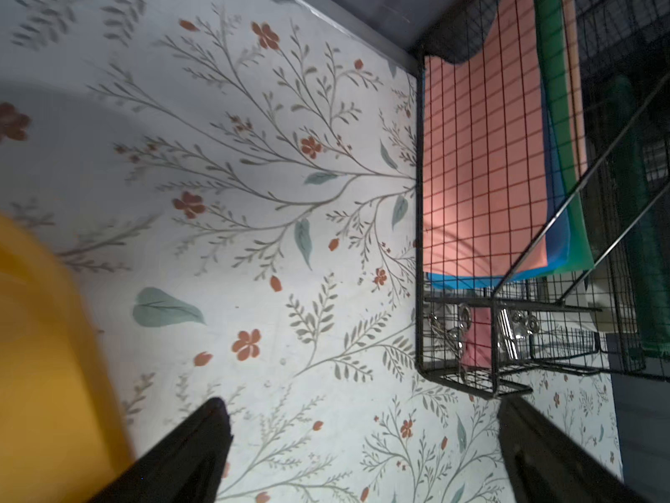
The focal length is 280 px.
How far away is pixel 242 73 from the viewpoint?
0.189 metres

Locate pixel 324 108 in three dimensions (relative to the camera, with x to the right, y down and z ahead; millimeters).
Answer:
(-7, -103, 218)

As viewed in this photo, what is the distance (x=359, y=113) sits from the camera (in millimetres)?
233

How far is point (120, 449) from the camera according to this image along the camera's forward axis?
0.133 m

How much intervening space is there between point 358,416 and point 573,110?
0.225 metres

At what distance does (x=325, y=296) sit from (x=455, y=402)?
0.160m

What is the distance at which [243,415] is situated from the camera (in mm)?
162

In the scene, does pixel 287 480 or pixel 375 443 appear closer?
pixel 287 480

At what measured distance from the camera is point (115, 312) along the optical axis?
0.469 feet

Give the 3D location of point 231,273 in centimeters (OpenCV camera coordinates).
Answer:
(-5.9, 1.2, 17.0)

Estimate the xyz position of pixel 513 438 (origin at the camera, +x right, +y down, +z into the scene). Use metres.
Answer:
(0.054, 0.053, 0.080)

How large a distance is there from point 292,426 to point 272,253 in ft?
0.327

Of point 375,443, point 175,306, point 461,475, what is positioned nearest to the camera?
point 175,306

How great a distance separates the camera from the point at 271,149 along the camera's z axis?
192 mm

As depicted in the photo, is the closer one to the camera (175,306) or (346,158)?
(175,306)

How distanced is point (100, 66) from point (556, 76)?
0.834 ft

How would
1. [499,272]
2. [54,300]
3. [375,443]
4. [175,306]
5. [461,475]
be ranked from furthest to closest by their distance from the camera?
[461,475] → [375,443] → [499,272] → [175,306] → [54,300]

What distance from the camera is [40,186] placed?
13.7 cm

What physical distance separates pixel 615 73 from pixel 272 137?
1.260 ft

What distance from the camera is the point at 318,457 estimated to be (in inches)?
7.05

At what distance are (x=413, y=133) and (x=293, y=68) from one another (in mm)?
122

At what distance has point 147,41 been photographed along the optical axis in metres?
0.165

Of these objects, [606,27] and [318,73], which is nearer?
[318,73]
